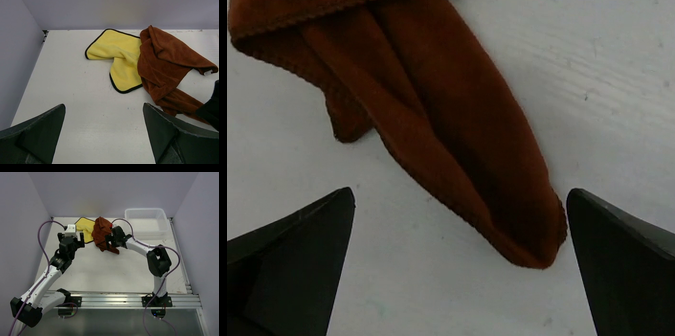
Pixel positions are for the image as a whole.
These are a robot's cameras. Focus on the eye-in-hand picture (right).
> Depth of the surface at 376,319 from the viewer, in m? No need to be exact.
It's roughly 0.25 meters from the lens.
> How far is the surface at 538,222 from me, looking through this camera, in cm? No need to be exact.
Maybe 21 centimeters.
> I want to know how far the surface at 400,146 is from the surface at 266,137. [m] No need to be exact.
It comes to 0.10 meters.
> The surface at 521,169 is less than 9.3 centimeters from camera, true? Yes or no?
no
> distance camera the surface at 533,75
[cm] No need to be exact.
I'd estimate 20 centimeters.
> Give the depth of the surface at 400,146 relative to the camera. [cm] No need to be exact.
Depth: 20 centimeters.
